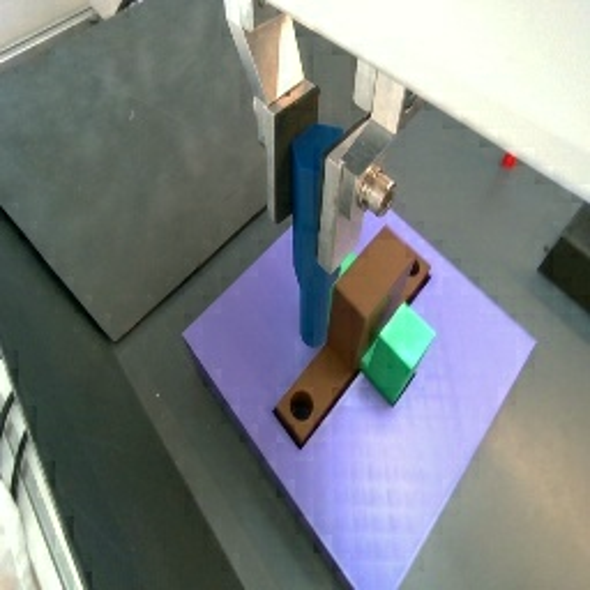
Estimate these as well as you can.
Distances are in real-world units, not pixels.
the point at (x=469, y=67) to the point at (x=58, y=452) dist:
246 millimetres
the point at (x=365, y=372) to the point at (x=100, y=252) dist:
275 millimetres
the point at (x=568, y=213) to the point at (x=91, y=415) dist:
562 millimetres
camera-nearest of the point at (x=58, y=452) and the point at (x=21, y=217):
the point at (x=58, y=452)
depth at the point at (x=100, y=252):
364 millimetres
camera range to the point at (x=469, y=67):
61 millimetres
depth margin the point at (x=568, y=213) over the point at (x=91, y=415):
191 millimetres
